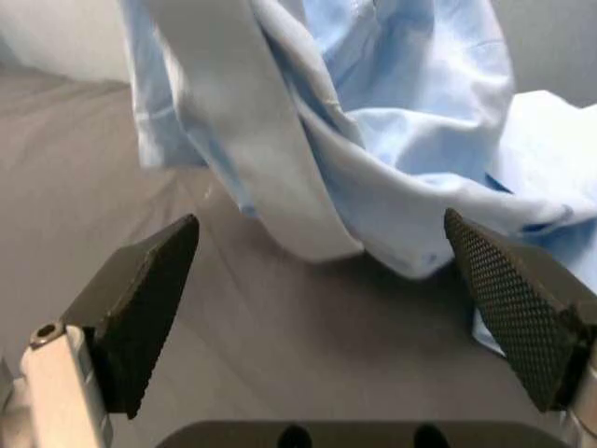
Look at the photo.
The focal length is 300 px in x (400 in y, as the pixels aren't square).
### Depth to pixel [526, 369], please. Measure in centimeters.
7.9 cm.

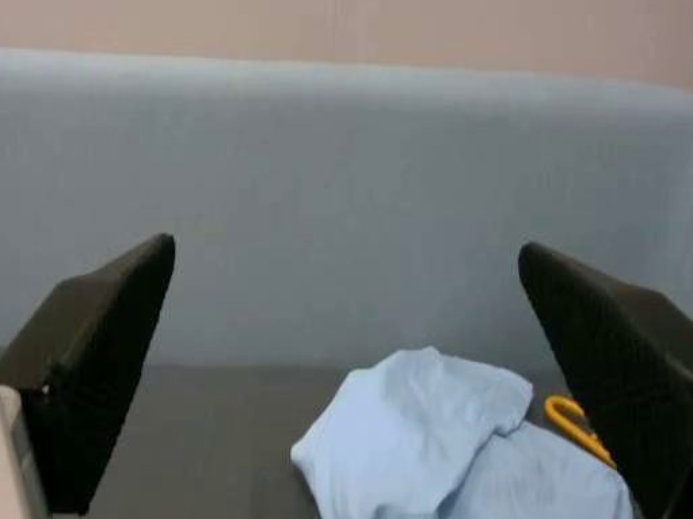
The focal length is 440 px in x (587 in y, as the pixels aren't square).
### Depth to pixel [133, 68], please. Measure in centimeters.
65.1 cm.

